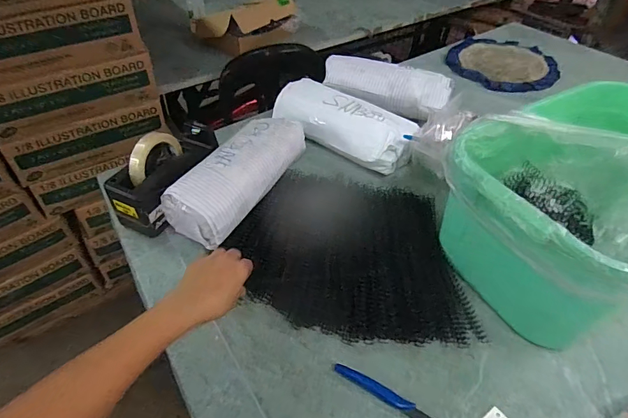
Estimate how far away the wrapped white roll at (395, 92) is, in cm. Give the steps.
Opposite edges: (325, 74), (449, 101)
Physical size ≈ 25.7 cm
Size in pixels = √((449 - 325)² + (101 - 74)²) = 127 px
Focal length ≈ 400 px
Depth = focal length × physical size / size in pixels = 400 × 25.7 / 127 = 80.9 cm
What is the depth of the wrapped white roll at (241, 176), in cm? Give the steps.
Opposite edges: (282, 118), (178, 233)
Physical size ≈ 25.0 cm
Size in pixels = √((282 - 178)² + (233 - 118)²) = 155 px
Depth = focal length × physical size / size in pixels = 400 × 25.0 / 155 = 64.5 cm
